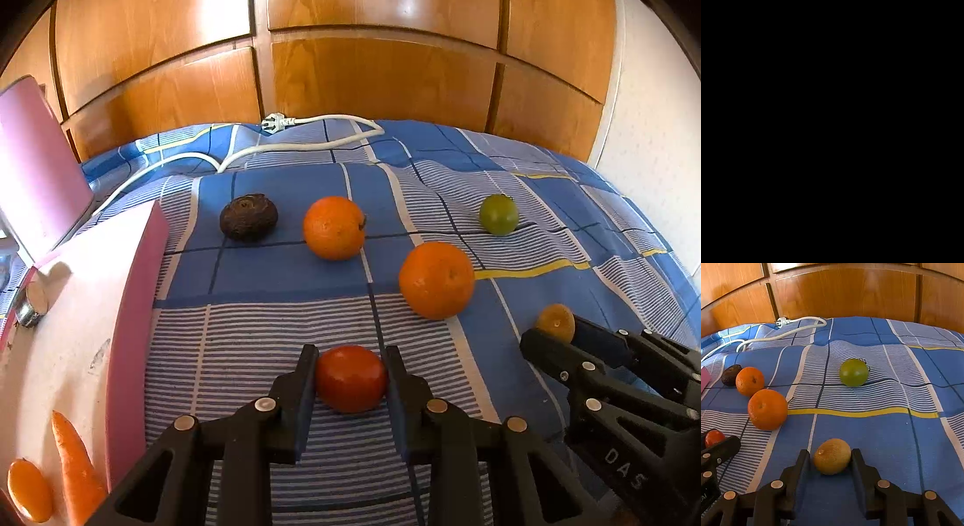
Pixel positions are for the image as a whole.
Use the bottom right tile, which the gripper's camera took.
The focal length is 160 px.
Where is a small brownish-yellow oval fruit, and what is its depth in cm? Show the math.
Pixel: (832, 456)
Edge pixels: (818, 471), (846, 443)
Size in pixels = sqrt((846 - 818)^2 + (471 - 443)^2) = 40 px
True size: about 2.9 cm
Distance = focal length * true size / size in pixels = 160 * 2.9 / 40 = 11.6 cm
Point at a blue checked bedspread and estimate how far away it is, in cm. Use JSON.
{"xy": [924, 438], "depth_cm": 12.2}
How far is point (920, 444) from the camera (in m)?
0.118
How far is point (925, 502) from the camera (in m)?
0.058
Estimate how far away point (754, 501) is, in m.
0.067
